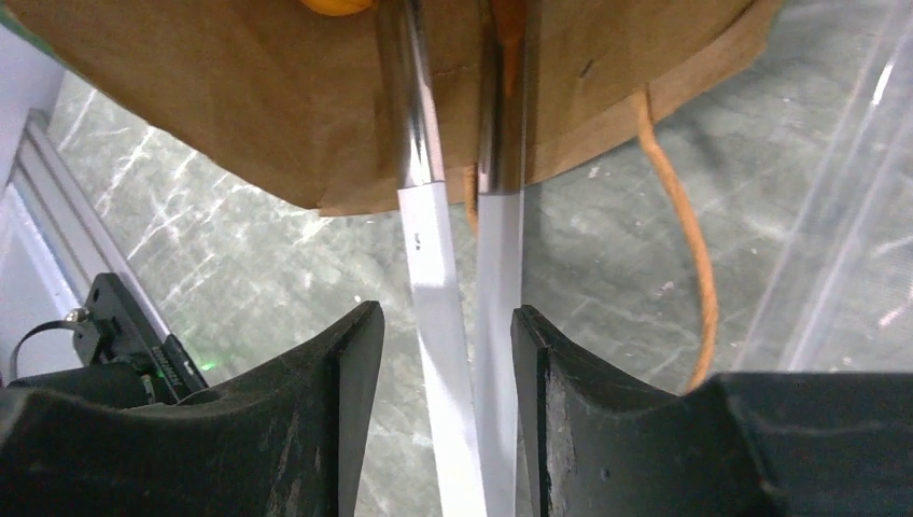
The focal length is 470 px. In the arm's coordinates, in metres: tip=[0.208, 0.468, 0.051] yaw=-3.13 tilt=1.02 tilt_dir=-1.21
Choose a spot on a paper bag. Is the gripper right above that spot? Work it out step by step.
Paper bag: at (249, 74)
Where the gripper would land: (455, 313)
Gap right in the image ≈ -0.065 m
Gap up in the image ≈ 0.083 m
Image right, in the arm's axes = (cos(yaw), sin(yaw)) = (cos(-3.13), sin(-3.13)) = (-1.000, -0.012)
Image up, in the arm's axes = (-sin(yaw), cos(yaw)) = (0.012, -1.000)
Move = gap right × image right + gap up × image up = -0.065 × (-1.000, -0.012) + 0.083 × (0.012, -1.000) = (0.066, -0.082) m
New position = tip + move = (0.208, 0.468) + (0.066, -0.082) = (0.274, 0.386) m
Distance to move = √(0.066² + (-0.082)²) = 0.105 m
Lined up (within 0.02 m)? 0.105 ≥ 0.02, so no
